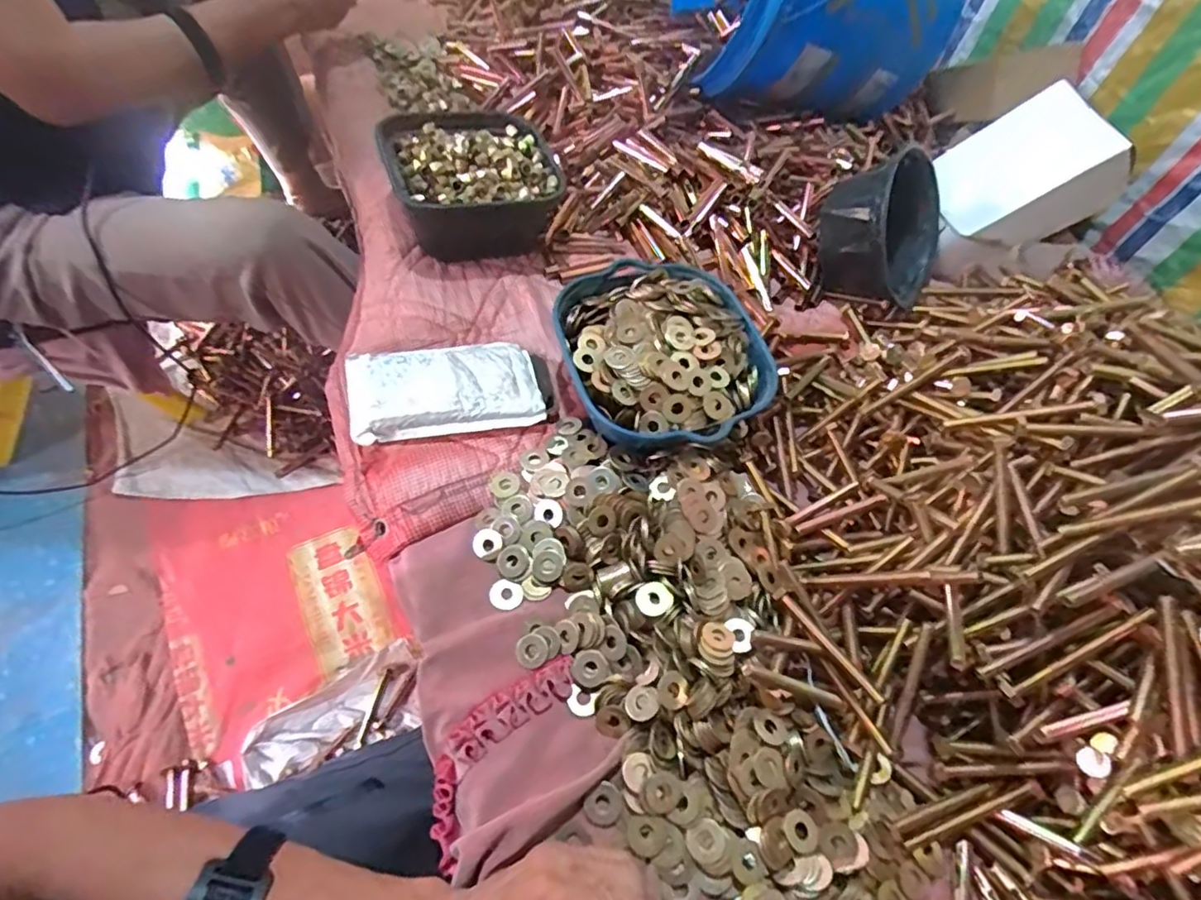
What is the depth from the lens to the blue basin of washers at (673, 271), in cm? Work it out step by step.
Edge pixels: (563, 362), (775, 362)
Physical size across the line of sight ≈ 19.6 cm
Size in pixels = 775 − 563 = 212 px
Focal length ≈ 600 px
Distance from the camera = focal length × physical size / size in pixels = 600 × 19.6 / 212 = 55.5 cm
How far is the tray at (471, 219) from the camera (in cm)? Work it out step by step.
Edge pixels: (390, 183), (565, 183)
Physical size across the line of sight ≈ 19.1 cm
Size in pixels = 565 − 390 = 175 px
Distance from the camera = focal length × physical size / size in pixels = 600 × 19.1 / 175 = 65.5 cm
